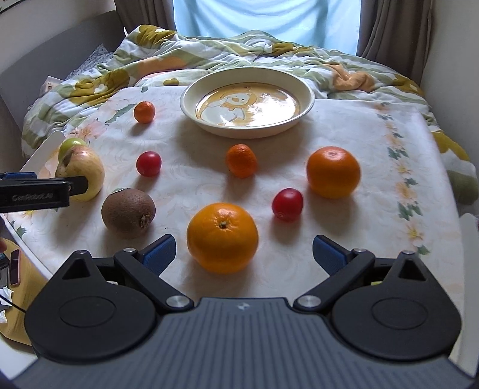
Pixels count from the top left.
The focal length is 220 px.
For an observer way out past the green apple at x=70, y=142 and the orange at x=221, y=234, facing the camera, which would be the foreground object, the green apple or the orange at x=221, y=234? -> the green apple
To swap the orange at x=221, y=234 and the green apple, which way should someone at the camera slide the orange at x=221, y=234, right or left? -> left
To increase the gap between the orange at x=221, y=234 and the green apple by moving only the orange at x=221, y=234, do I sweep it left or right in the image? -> right
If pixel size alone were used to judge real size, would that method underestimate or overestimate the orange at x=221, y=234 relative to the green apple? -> overestimate
